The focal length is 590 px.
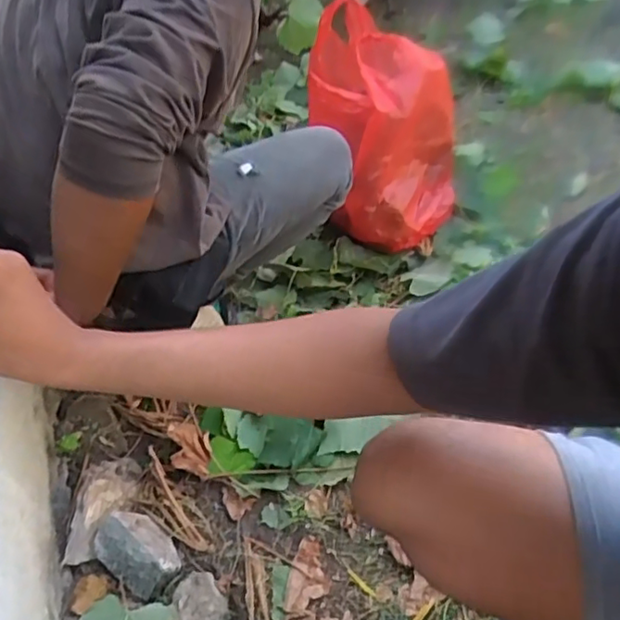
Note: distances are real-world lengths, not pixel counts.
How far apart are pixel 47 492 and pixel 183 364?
0.639 metres

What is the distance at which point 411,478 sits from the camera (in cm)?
50.2

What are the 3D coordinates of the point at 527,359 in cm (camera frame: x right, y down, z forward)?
(12.6, 2.8, 33.6)

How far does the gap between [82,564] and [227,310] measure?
21.66 inches

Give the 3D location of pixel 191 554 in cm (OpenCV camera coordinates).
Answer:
(-18.1, 37.5, 92.4)

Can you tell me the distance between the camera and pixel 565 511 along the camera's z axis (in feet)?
1.586

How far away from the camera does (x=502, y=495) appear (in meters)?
0.492

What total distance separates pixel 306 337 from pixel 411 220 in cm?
90.0

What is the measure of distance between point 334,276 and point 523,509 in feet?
2.763

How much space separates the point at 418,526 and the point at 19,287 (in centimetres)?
36.7

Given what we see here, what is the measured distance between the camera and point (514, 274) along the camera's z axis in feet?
1.167

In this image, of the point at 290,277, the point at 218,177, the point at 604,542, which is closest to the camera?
the point at 604,542

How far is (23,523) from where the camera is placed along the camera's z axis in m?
0.836

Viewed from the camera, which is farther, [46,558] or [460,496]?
[46,558]

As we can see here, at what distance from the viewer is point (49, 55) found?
2.370ft

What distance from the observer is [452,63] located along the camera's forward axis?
7.191 feet

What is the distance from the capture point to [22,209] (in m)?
0.817

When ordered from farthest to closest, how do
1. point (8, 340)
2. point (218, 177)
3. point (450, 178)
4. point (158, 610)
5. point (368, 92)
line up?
point (450, 178) > point (368, 92) > point (218, 177) > point (158, 610) > point (8, 340)

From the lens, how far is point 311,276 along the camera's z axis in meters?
1.273

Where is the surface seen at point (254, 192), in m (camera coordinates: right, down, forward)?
(-0.091, -0.196, 0.983)

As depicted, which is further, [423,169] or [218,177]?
[423,169]

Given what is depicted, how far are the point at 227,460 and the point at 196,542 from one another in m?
0.147

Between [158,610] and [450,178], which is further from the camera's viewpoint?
[450,178]
